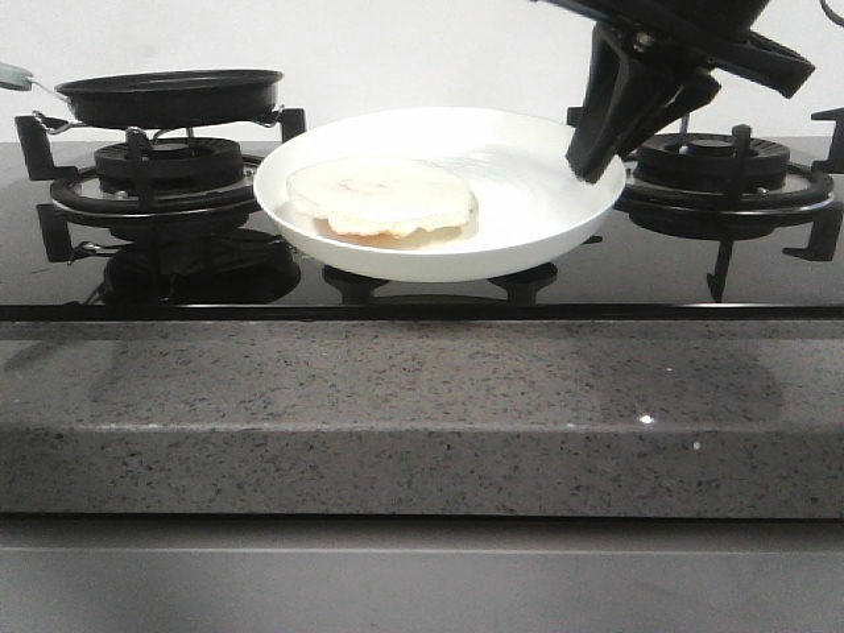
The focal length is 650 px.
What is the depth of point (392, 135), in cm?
40.5
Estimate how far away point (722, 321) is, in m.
0.31
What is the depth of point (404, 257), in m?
0.26
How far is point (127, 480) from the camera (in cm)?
24.2
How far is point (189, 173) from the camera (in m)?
0.48
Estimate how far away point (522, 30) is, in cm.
73.9
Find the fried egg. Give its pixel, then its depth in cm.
(396, 187), 42.4 cm
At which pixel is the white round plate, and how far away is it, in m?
(396, 187), 0.424 m
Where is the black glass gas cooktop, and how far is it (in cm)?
(162, 223), 44.9 cm
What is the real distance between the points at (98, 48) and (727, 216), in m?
0.71
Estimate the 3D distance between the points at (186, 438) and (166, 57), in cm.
66.5
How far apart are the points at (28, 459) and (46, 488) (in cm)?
1.4
